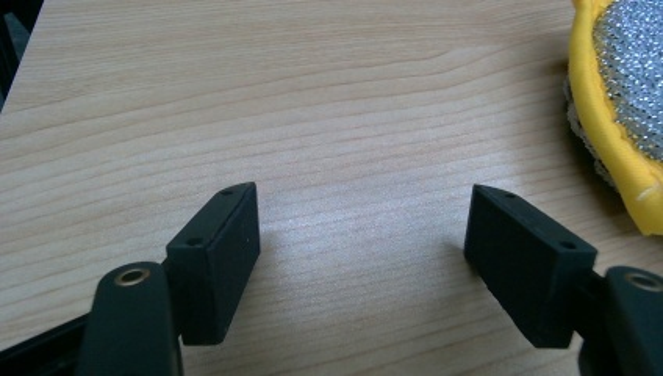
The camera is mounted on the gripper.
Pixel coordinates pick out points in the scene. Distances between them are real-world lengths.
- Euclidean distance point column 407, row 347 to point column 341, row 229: 0.040 metres
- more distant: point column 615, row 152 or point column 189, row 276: Point column 615, row 152
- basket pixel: Basket not visible
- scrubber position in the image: column 624, row 101
